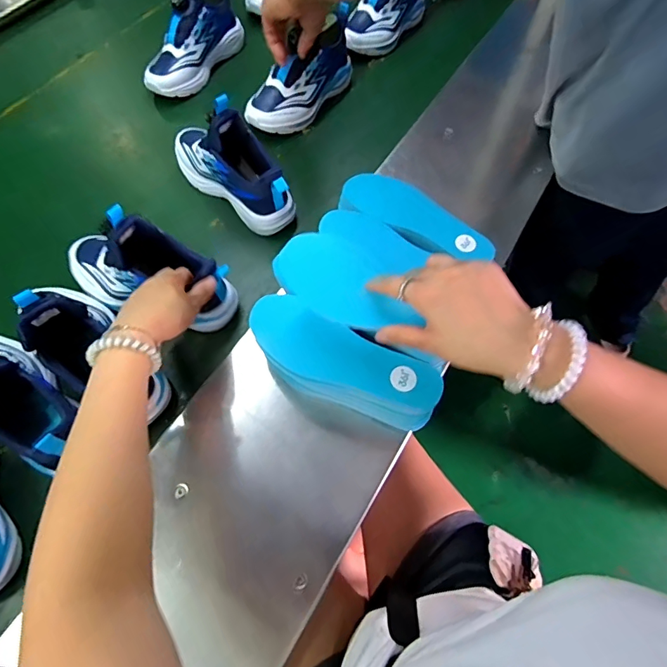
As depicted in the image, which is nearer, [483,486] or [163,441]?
[163,441]

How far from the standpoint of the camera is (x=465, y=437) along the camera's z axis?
48.21 inches

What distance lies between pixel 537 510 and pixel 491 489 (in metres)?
0.116

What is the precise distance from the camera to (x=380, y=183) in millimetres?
601

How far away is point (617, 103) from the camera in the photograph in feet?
1.723

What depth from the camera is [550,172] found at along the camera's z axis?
26.40 inches

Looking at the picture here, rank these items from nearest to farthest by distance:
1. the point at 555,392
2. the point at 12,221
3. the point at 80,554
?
the point at 80,554, the point at 555,392, the point at 12,221

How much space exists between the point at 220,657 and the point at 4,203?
74.8cm

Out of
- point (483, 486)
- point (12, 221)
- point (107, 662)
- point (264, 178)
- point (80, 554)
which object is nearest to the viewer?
point (107, 662)

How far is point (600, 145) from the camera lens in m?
0.579

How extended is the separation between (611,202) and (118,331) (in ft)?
2.183

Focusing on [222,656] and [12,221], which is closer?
[222,656]

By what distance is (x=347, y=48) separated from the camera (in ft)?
2.542

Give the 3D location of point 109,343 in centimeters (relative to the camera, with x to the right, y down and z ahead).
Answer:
(-19.2, 0.9, 37.3)

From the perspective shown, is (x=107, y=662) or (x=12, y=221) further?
(x=12, y=221)

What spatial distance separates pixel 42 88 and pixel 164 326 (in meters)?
0.659

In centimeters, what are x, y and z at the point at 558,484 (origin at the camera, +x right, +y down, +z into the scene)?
(59.5, 40.0, 115.0)

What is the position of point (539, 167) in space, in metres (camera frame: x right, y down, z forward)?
(0.323, -0.261, 0.680)

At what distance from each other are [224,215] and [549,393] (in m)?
0.545

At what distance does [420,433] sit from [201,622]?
84.1cm

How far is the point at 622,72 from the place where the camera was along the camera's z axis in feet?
1.623

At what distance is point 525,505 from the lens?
112.3 cm

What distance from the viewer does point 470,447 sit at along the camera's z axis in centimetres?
121.7
